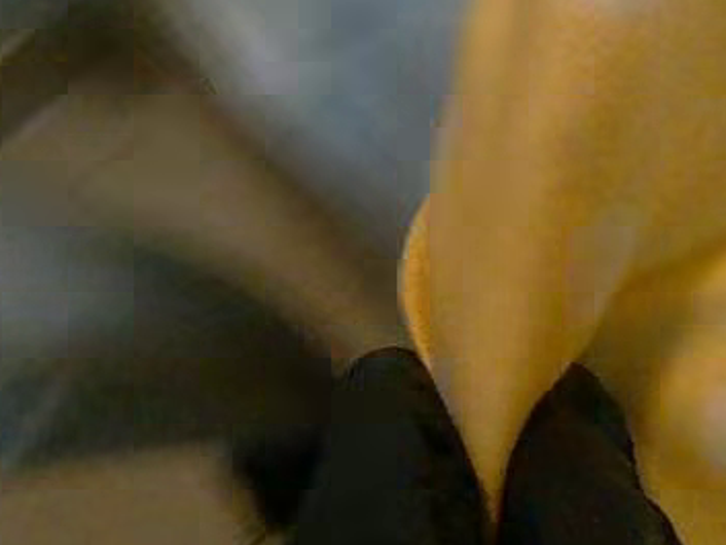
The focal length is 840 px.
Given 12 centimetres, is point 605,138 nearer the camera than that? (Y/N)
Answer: Y.
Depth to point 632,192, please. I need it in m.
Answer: 0.074 metres.
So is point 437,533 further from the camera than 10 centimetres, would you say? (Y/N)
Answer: N.
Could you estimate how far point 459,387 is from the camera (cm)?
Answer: 7.2 centimetres.
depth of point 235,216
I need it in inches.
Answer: 36.3 inches.
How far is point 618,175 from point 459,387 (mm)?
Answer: 23 millimetres.
